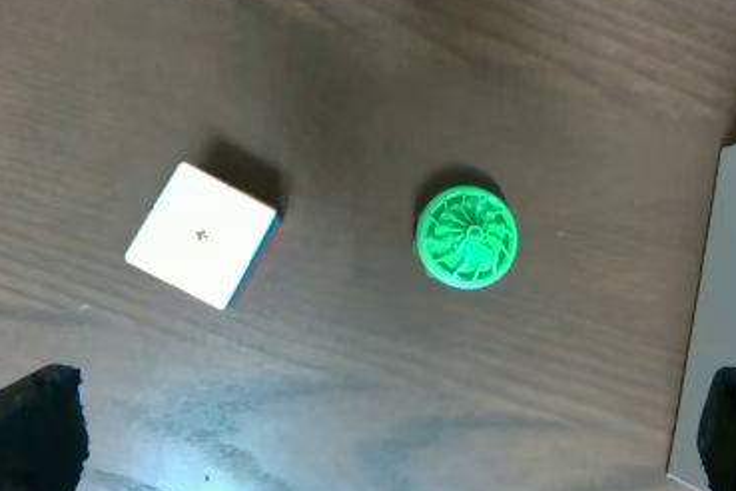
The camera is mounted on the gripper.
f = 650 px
**Question:** To line up the gripper with the green round toy, which way, right or left, should the gripper be moved in the camera's view?
**Answer:** right

**Question:** To approach the green round toy from its side facing away from the gripper, should you come in from the right or left, in the camera's view?
**Answer:** right

